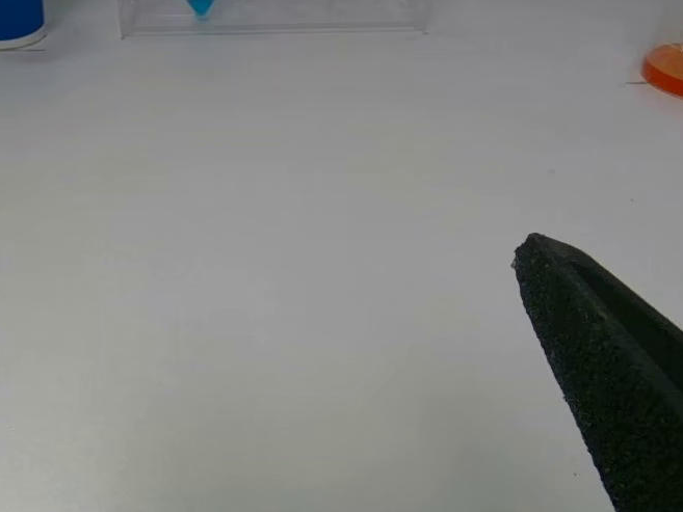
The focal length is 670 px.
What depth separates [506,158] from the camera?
15.97 inches

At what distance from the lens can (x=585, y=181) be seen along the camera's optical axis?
0.39m

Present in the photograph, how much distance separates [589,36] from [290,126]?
0.27 metres

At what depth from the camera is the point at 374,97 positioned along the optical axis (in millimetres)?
456

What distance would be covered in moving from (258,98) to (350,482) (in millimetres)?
285

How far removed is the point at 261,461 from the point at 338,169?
194mm

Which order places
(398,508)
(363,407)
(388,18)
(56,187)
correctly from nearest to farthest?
1. (398,508)
2. (363,407)
3. (56,187)
4. (388,18)

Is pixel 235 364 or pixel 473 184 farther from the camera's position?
pixel 473 184

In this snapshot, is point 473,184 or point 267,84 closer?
point 473,184

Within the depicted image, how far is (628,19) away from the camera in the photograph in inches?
23.05

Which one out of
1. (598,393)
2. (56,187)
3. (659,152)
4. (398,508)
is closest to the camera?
(598,393)

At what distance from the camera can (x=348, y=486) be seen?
0.23 meters

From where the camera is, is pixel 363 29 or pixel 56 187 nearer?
pixel 56 187

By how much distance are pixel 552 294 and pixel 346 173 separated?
27.0 cm

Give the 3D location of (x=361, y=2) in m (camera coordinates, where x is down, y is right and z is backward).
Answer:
(-0.207, 0.013, -0.566)

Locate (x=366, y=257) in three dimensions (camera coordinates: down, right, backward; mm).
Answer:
(1, 10, -327)

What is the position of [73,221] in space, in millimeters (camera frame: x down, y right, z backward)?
(-18, -137, -327)

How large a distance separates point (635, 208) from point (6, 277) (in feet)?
1.03

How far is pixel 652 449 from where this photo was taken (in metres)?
0.09

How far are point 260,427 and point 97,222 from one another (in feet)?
0.49

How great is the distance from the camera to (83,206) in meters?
0.34

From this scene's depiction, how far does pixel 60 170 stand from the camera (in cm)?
36.2

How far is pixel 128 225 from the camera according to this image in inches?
12.92
